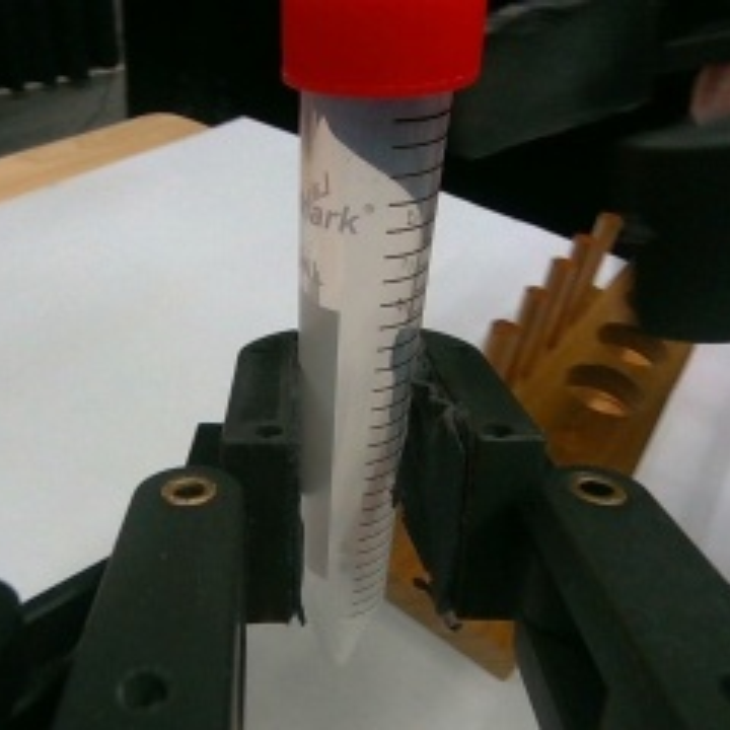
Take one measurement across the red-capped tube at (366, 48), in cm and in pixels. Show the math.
Real span ≈ 1.9 cm
Edges: (284, 48), (482, 48)
Span in the image = 482 − 284 = 198 px
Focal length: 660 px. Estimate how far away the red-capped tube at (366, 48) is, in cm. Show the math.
Distance from the camera = focal length × real span ÷ span in the image = 660 × 1.9 ÷ 198 = 6.3 cm
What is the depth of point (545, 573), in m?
0.07
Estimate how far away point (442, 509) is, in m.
0.08
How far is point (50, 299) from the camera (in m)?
0.34
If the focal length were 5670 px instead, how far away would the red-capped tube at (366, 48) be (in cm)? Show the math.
Distance from the camera = focal length × real span ÷ span in the image = 5670 × 1.9 ÷ 198 = 54.4 cm
